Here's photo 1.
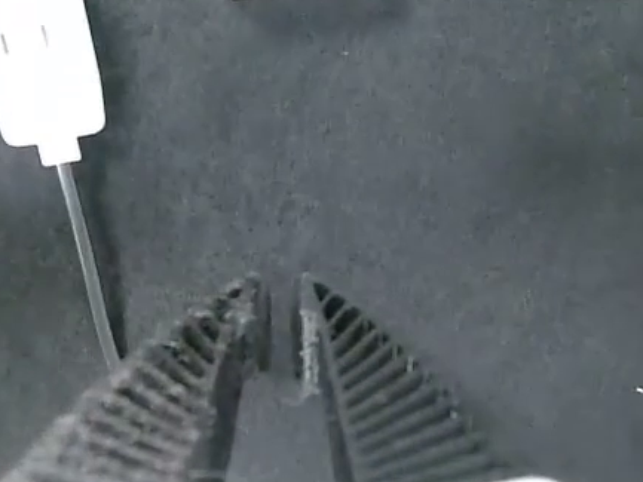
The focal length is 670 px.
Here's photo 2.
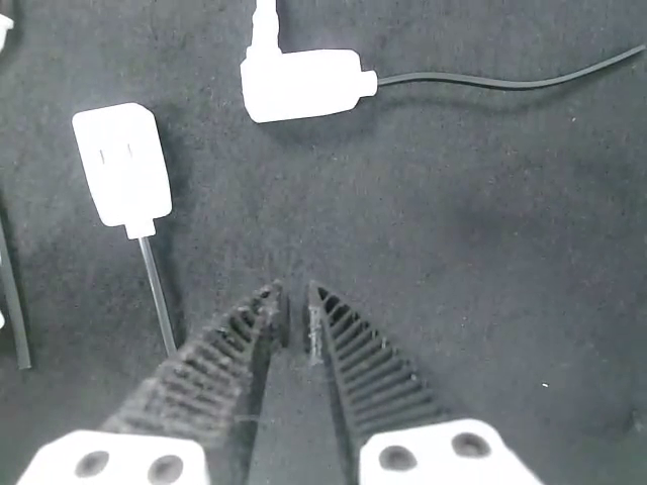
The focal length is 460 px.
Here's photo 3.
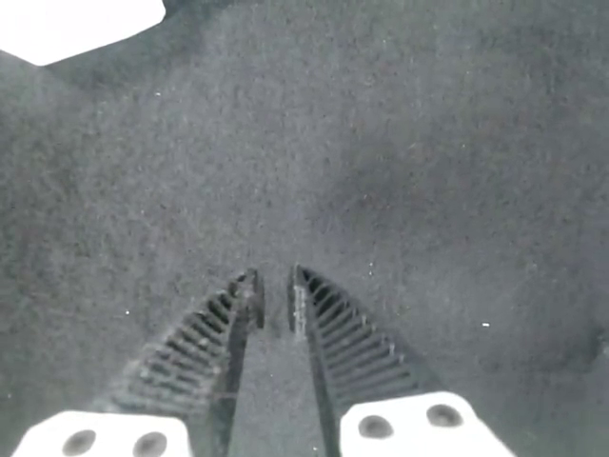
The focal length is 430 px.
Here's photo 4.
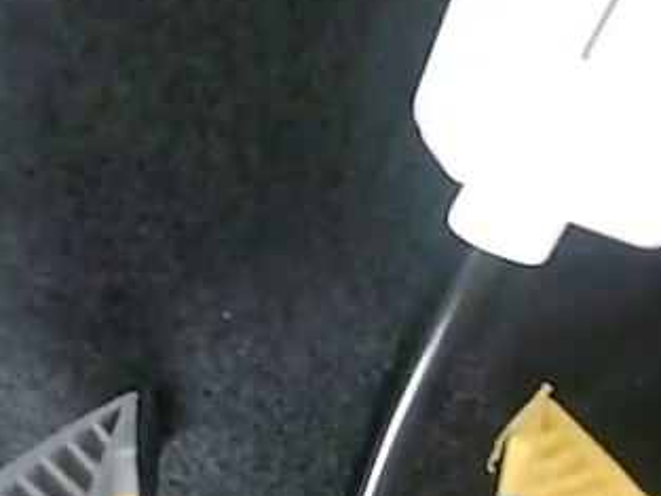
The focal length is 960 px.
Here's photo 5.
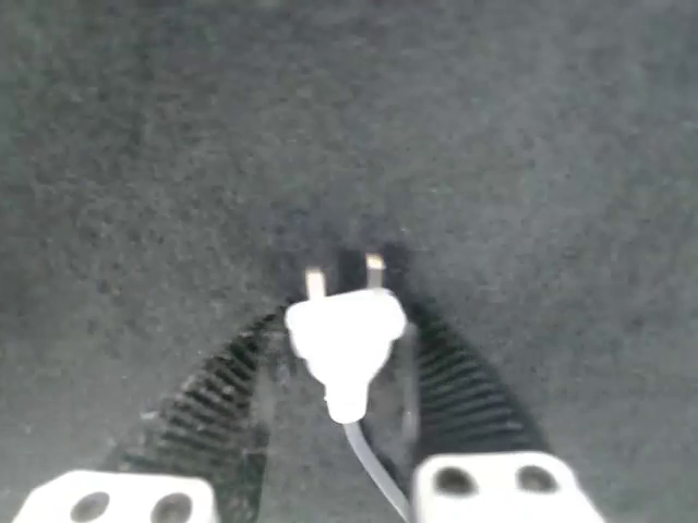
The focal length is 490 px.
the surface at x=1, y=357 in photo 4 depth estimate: 12.0 centimetres
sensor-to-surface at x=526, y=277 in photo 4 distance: 12.3 centimetres
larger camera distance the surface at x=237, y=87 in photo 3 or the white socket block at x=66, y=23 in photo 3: the surface at x=237, y=87 in photo 3
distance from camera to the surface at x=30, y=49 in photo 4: 10.5 centimetres
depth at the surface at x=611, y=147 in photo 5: 9.4 centimetres
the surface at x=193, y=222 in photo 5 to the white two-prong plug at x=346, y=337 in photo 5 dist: 4.2 centimetres
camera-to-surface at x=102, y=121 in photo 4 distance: 10.9 centimetres
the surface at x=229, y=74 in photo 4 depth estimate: 10.9 centimetres
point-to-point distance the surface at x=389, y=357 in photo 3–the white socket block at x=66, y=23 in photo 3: 13.1 centimetres
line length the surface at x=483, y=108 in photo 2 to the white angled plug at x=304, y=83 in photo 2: 8.6 centimetres
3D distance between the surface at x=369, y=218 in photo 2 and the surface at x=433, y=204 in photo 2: 3.1 centimetres
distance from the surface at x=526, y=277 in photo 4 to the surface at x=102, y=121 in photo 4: 5.5 centimetres
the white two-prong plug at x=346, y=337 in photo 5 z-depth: 11.0 centimetres
